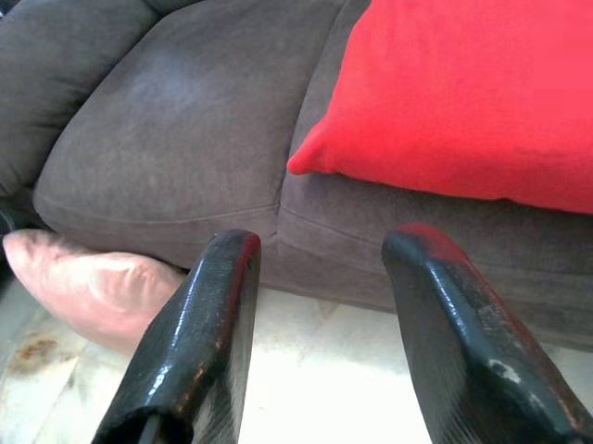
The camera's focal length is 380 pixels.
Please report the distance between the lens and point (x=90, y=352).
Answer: 980 millimeters.
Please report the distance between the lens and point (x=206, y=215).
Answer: 482 millimeters.
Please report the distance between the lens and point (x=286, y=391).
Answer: 727 millimeters.
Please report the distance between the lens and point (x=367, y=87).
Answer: 298 millimeters.
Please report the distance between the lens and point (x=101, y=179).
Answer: 564 millimeters.
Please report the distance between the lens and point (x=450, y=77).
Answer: 262 millimeters.
